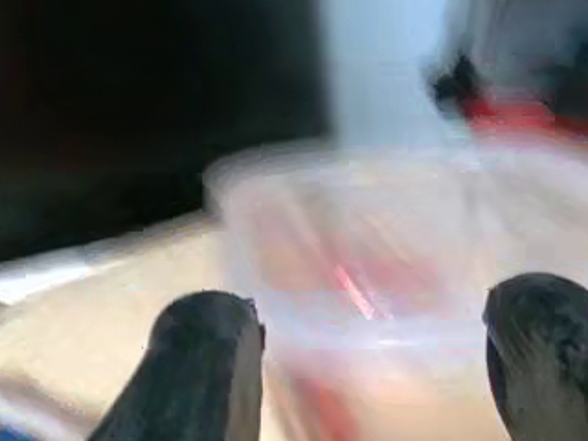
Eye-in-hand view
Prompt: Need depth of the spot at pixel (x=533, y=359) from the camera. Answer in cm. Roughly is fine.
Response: 8 centimeters

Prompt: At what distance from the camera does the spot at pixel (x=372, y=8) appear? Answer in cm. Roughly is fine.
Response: 85 centimeters

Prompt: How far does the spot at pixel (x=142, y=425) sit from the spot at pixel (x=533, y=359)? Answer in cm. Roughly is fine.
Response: 4 centimeters

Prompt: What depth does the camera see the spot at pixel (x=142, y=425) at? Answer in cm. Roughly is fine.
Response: 6 centimeters

